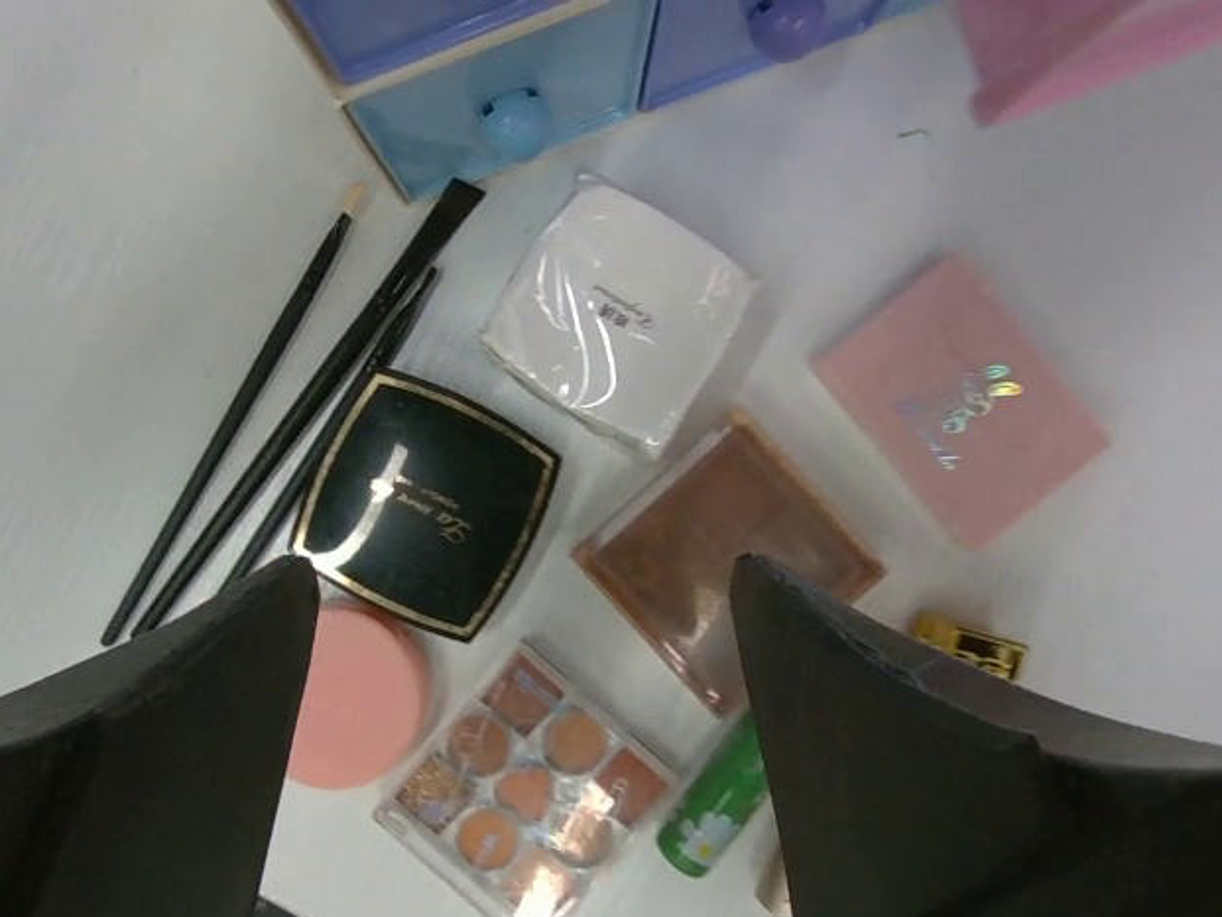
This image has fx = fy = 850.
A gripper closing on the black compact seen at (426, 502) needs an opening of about 0.065 m.
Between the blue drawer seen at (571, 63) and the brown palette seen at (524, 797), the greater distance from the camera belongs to the brown palette.
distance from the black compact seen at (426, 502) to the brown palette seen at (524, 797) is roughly 0.096 m
